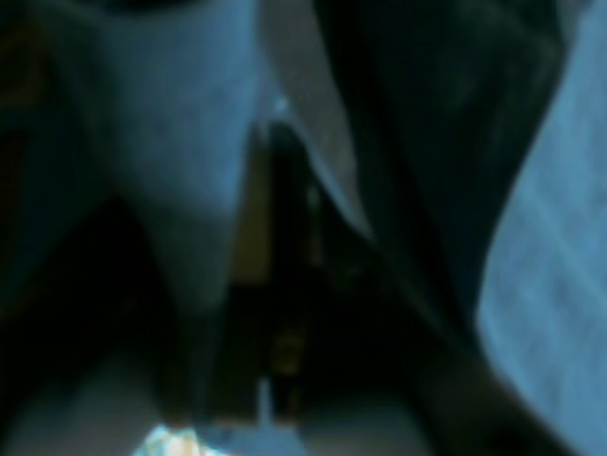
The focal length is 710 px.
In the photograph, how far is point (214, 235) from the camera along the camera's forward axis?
9.5cm

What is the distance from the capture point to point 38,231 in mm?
101

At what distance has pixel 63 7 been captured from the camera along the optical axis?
0.085m

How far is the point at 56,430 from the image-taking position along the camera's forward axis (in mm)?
71

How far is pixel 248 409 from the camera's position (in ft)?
0.333

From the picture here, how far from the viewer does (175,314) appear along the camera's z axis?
9.5 cm

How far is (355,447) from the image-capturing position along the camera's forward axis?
0.275 ft
